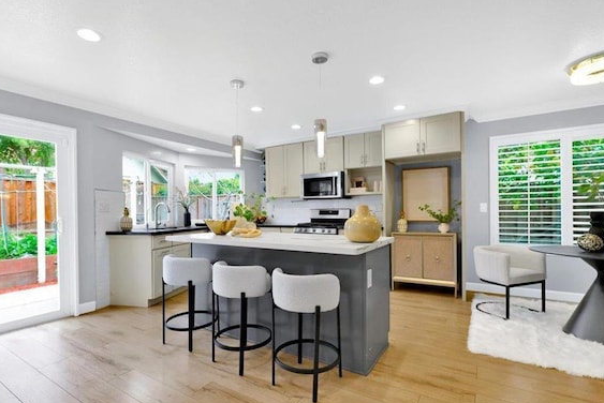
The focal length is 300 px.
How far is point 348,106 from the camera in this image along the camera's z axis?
12.4 ft

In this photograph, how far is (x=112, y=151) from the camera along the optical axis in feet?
12.9

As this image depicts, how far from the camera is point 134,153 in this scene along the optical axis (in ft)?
14.4

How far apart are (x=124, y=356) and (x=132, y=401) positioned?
0.68 meters

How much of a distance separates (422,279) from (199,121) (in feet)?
12.6

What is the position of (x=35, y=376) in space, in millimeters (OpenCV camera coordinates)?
(-1908, 1258, 2142)

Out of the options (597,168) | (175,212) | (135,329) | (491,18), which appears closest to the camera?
(491,18)

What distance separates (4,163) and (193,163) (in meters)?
2.79

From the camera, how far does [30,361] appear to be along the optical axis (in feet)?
7.72

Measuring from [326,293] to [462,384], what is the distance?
1124mm

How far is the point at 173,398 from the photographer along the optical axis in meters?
1.89

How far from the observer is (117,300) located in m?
3.78

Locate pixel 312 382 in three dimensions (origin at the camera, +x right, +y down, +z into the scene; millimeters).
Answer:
(72, 1216, 2024)

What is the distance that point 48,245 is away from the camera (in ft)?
11.0

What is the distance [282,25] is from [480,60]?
1.73m

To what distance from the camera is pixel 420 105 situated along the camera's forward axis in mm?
3756

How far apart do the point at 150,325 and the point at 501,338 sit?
3.36m

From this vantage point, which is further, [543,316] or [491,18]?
[543,316]

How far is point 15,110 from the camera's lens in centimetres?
301

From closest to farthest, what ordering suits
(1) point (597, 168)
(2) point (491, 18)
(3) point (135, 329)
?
(2) point (491, 18)
(3) point (135, 329)
(1) point (597, 168)

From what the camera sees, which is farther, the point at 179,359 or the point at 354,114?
the point at 354,114

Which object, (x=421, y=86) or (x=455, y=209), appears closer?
(x=421, y=86)

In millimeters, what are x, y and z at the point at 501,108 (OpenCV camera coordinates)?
(2563, -1190, 3962)
